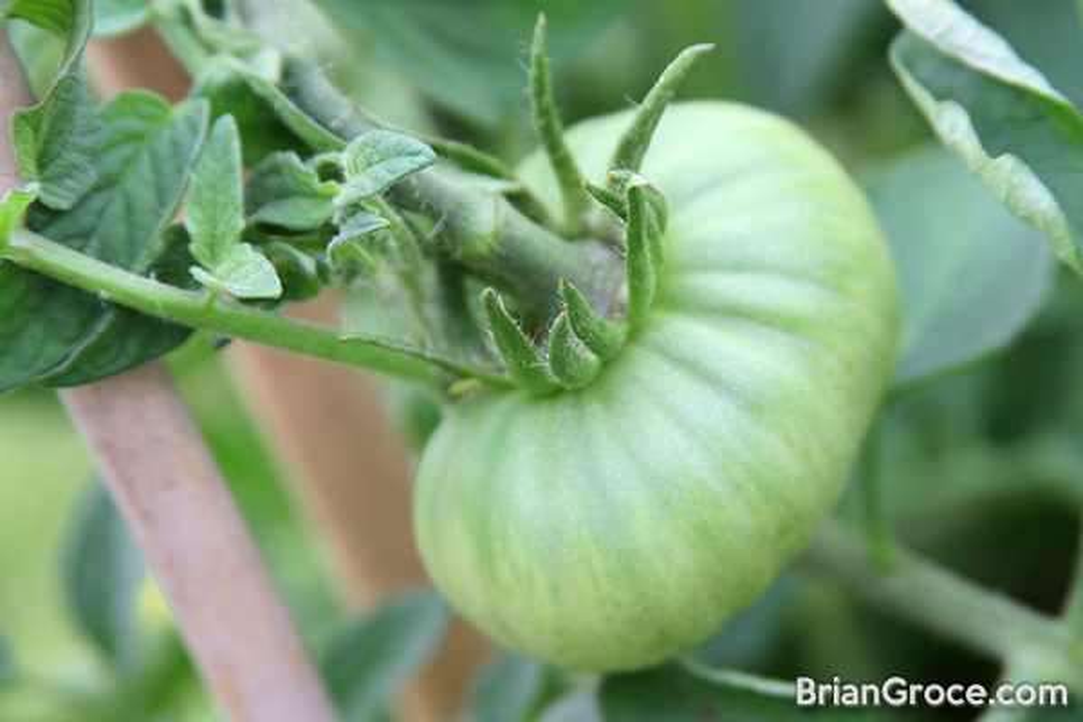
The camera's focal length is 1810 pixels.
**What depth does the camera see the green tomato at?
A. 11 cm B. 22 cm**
B

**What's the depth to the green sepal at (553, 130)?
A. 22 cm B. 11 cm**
A

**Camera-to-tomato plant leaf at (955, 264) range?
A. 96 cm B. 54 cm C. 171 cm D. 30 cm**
D

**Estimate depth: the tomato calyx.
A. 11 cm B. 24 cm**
B

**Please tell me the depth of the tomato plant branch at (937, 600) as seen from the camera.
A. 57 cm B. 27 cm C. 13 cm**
B

